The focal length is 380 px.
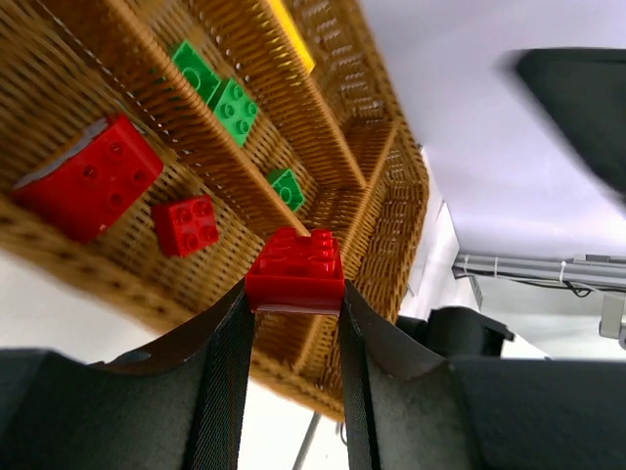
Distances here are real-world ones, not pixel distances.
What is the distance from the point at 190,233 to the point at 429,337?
28.0cm

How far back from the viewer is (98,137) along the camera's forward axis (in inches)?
6.67

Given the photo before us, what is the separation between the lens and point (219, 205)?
0.275 meters

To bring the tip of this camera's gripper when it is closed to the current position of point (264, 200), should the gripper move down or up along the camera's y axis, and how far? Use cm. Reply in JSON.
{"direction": "up", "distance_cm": 4.2}

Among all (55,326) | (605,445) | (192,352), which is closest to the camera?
(605,445)

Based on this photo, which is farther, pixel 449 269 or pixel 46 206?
pixel 449 269

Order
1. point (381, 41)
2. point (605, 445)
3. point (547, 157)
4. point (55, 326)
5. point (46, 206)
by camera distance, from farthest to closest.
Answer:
point (547, 157), point (381, 41), point (55, 326), point (46, 206), point (605, 445)

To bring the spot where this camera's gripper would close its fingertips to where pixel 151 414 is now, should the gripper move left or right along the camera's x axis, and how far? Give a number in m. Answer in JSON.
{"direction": "left", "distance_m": 0.017}

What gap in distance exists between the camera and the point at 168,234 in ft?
0.740

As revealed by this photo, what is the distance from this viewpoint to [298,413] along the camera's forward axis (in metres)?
0.379

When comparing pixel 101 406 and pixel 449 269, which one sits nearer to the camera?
pixel 101 406

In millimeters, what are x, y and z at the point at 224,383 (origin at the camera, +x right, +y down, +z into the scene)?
(-20, 34, 90)

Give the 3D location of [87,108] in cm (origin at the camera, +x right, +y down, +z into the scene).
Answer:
(-11.9, -6.8, 20.0)

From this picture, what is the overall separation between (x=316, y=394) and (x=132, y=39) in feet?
0.841

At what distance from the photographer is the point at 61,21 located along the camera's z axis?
18.3cm

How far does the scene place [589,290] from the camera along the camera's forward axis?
648 mm

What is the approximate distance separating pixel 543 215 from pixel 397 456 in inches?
25.98

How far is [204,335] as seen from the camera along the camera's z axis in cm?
8.8

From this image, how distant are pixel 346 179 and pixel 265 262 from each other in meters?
0.219

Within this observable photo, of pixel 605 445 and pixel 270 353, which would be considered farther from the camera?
pixel 270 353

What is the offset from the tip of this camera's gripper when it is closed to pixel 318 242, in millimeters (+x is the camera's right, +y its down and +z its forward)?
(9, -16, 10)

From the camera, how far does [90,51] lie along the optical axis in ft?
0.634

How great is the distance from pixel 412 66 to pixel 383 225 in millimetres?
199

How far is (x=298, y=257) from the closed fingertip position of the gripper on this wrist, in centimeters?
1.2

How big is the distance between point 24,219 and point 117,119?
64mm

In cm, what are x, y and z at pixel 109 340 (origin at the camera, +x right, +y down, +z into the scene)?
(-12.1, 6.1, 22.7)

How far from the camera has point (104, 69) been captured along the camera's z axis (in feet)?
0.658
